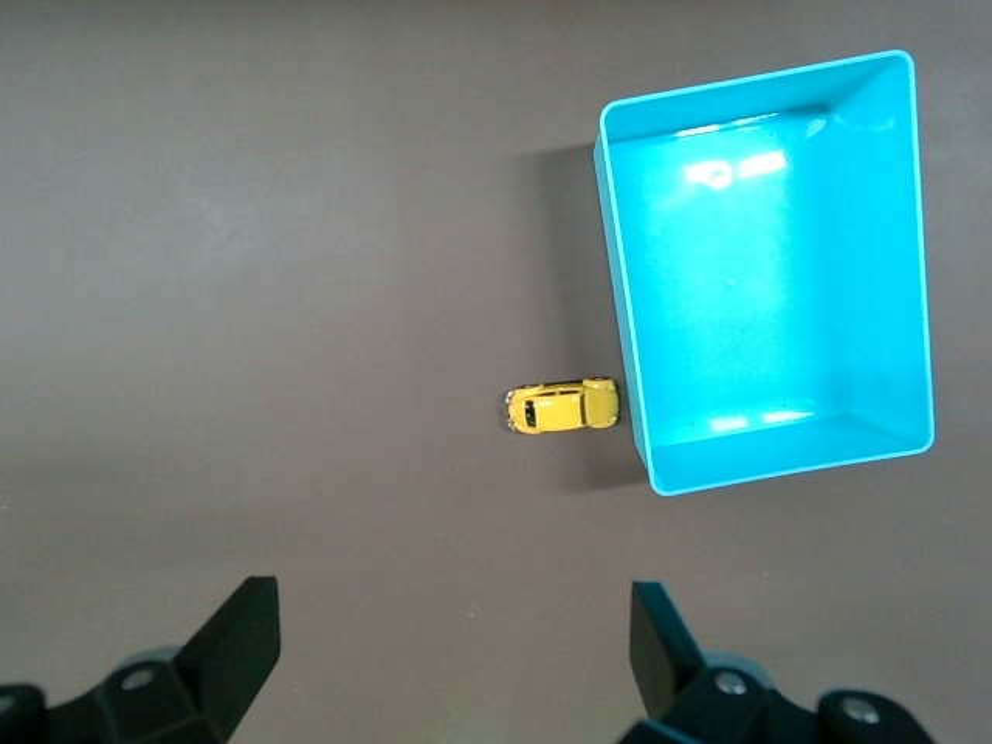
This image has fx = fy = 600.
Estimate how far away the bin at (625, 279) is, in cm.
49.1
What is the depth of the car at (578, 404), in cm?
58.9
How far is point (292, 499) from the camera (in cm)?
61.6
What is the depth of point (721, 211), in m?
0.574
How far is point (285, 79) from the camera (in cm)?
55.4
